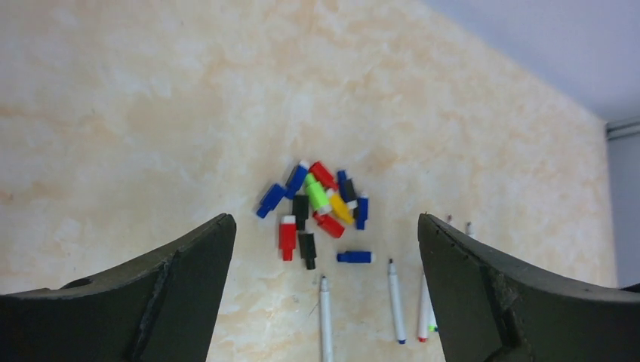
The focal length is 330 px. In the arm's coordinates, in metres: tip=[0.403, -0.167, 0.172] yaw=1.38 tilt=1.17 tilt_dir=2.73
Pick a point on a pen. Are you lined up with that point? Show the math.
Pen: at (396, 305)
Spot straight below the gripper: (243, 241)
Offset right in the picture ≈ 0.169 m
Offset up in the picture ≈ -0.062 m
Picture right, in the arm's axes = (cos(yaw), sin(yaw)) = (cos(1.38), sin(1.38)) = (0.190, 0.982)
Picture up, in the arm's axes = (-sin(yaw), cos(yaw)) = (-0.982, 0.190)
Move = offset right × picture right + offset up × picture up = 0.169 × (0.190, 0.982) + (-0.062) × (-0.982, 0.190) = (0.093, 0.154) m
New position = tip + move = (0.403, -0.167) + (0.093, 0.154) = (0.496, -0.013) m
Distance to move = √(0.093² + 0.154²) = 0.180 m
Lined up (within 0.02 m)? 0.180 ≥ 0.02, so no
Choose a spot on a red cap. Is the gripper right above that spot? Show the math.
Red cap: at (318, 170)
Spot straight below the gripper: (243, 241)
Offset right in the picture ≈ 0.066 m
Offset up in the picture ≈ 0.070 m
Picture right, in the arm's axes = (cos(yaw), sin(yaw)) = (cos(1.38), sin(1.38)) = (0.190, 0.982)
Picture up, in the arm's axes = (-sin(yaw), cos(yaw)) = (-0.982, 0.190)
Move = offset right × picture right + offset up × picture up = 0.066 × (0.190, 0.982) + 0.070 × (-0.982, 0.190) = (-0.056, 0.078) m
New position = tip + move = (0.403, -0.167) + (-0.056, 0.078) = (0.347, -0.089) m
Distance to move = √((-0.056)² + 0.078²) = 0.096 m
Lined up (within 0.02 m)? 0.096 ≥ 0.02, so no
